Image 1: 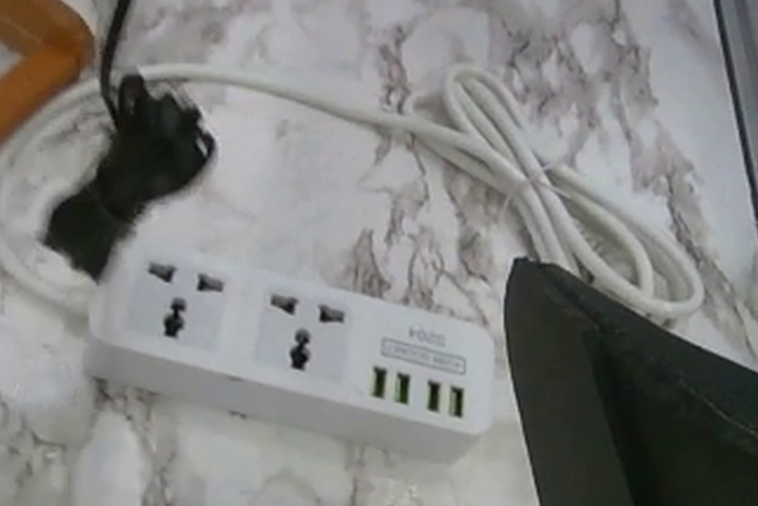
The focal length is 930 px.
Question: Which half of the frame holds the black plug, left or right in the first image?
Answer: Left

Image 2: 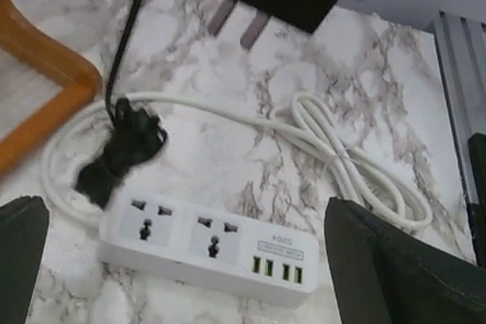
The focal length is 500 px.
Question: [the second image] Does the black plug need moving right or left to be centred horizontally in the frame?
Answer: Right

